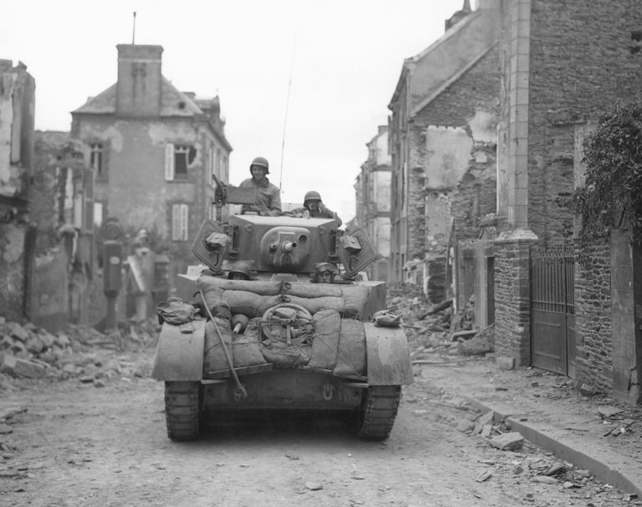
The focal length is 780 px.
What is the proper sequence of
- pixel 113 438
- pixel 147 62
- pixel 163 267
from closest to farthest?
1. pixel 113 438
2. pixel 163 267
3. pixel 147 62

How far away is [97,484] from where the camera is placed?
6.20 metres

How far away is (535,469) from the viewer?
22.9ft

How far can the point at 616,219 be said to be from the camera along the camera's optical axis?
384 inches

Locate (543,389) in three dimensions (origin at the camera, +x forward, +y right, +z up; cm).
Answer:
(1136, 322, -197)

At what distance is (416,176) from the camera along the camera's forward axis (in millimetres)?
27976

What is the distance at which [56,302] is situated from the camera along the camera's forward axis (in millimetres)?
17358

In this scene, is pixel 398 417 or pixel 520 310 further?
pixel 520 310

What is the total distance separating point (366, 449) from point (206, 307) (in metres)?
2.16

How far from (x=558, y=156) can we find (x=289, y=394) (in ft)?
30.7

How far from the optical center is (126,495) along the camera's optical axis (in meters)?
5.85

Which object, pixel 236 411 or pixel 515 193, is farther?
pixel 515 193

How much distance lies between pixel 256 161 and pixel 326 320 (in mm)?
3814

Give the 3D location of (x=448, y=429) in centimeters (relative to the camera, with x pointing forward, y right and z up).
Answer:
(914, 148, -205)

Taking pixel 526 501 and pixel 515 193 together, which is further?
pixel 515 193

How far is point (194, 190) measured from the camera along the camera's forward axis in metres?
36.6

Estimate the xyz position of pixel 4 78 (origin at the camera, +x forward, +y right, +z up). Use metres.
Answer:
(16.27, -6.57, 3.64)

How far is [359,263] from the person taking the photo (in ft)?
32.2

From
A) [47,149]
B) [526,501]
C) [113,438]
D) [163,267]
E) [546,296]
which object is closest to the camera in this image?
[526,501]

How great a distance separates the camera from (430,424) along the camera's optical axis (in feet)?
31.0

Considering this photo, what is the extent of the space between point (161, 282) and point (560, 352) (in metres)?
17.9

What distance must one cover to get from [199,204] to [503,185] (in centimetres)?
2305

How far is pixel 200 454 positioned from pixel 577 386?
227 inches
